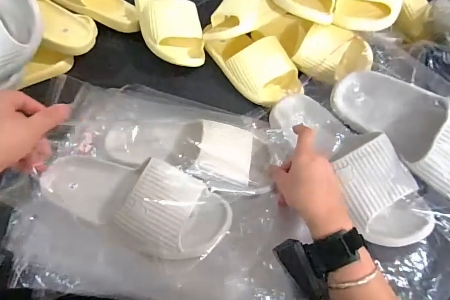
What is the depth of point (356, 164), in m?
0.438
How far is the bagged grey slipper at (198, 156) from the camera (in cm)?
48.4
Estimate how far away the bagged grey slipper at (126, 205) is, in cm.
43.2
